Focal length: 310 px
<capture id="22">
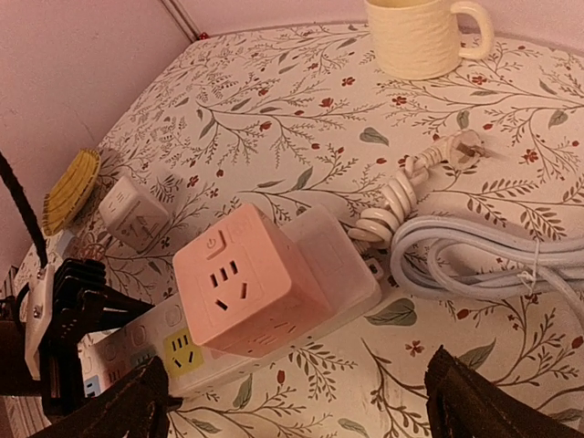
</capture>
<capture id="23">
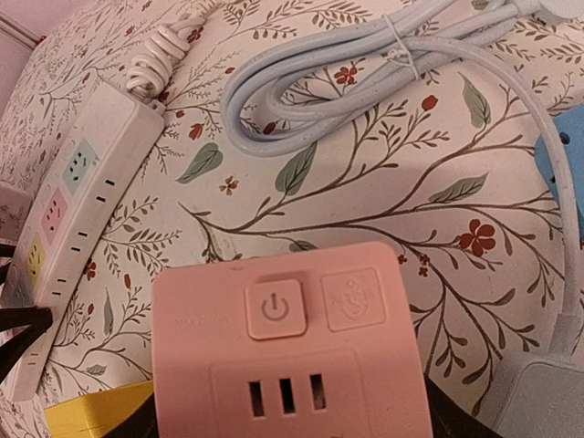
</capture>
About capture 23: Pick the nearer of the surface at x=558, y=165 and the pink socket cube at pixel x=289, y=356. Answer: the pink socket cube at pixel x=289, y=356
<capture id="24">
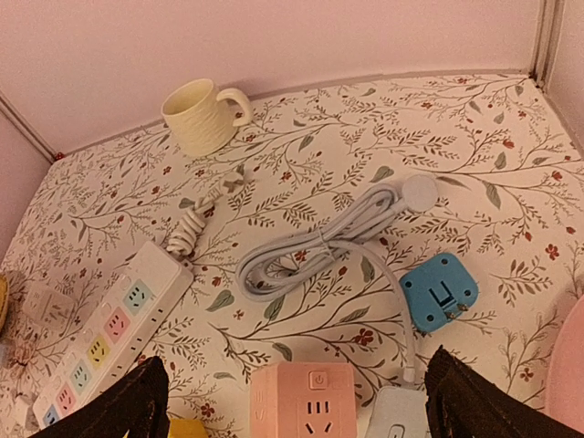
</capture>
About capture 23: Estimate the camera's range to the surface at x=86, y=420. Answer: 3.7 inches
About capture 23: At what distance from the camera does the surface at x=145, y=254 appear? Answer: 6.9 inches
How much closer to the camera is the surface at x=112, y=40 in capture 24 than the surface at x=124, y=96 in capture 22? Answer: 7.5 inches
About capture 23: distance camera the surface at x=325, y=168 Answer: 5.8 inches
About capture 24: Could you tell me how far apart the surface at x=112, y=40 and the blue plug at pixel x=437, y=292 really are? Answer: 24.8 inches
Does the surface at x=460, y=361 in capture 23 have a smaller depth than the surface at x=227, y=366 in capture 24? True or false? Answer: true
